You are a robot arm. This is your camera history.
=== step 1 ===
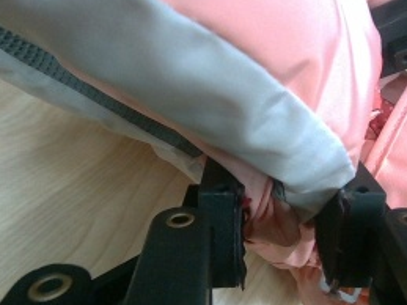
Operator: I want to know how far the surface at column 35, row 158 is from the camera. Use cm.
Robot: 15.7 cm or so.
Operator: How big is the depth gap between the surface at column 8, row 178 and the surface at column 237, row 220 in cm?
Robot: 7.2 cm, approximately.
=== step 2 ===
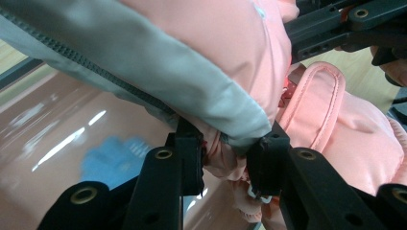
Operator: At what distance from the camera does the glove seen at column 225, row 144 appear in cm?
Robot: 8.3 cm or so.
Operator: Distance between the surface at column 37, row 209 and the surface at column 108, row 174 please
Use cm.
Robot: About 8.2 cm apart.
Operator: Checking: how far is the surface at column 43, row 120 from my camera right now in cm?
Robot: 25.2 cm.
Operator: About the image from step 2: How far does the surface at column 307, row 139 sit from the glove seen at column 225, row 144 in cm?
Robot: Roughly 3.5 cm.
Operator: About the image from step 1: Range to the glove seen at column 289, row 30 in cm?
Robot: 5.7 cm, roughly.
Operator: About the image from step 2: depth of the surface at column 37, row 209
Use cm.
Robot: Somewhere near 23.0 cm.
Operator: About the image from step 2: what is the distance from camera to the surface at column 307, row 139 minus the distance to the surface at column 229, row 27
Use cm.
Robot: Roughly 3.0 cm farther from the camera.
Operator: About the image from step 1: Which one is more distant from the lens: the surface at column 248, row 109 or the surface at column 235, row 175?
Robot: It would be the surface at column 235, row 175.
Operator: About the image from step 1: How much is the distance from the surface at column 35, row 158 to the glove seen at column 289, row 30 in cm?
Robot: That's roughly 13.4 cm.
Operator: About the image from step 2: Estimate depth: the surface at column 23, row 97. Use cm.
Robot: 21.1 cm, roughly.
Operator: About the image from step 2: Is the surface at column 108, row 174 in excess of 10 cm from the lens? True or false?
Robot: true
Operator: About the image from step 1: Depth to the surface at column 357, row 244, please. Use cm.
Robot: Depth: 7.2 cm.
